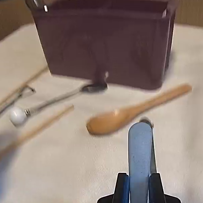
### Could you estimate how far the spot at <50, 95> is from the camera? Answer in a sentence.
The depth of the spot at <50, 95> is 28.6 cm.

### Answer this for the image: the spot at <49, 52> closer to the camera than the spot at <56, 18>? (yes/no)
no

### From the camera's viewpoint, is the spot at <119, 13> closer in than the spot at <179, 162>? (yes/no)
no

